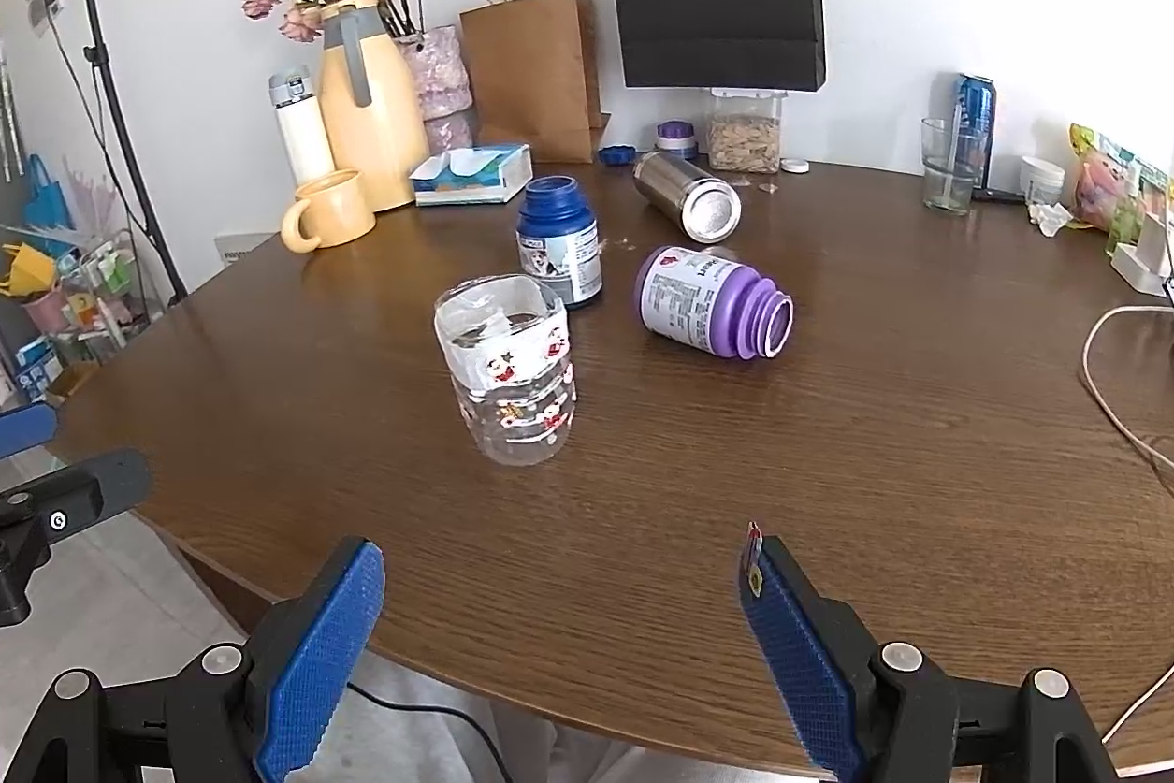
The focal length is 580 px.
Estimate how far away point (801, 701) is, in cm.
7.8
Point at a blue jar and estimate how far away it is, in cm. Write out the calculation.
Pixel: (558, 243)
Endpoints: (517, 243), (597, 239)
Size in the image = √((597 - 517)² + (243 - 239)²) = 80 px
True size ≈ 6.2 cm
Distance = focal length · true size / size in the image = 580 · 6.2 / 80 = 45.0 cm
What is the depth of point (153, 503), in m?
0.331
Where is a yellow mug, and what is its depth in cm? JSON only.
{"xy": [328, 214], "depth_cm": 64.1}
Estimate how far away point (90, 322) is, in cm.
154.0
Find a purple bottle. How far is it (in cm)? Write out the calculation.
Pixel: (708, 303)
Endpoints: (637, 280), (791, 329)
Size in the image = √((791 - 637)² + (329 - 280)²) = 162 px
True size ≈ 10.7 cm
Distance = focal length · true size / size in the image = 580 · 10.7 / 162 = 38.3 cm
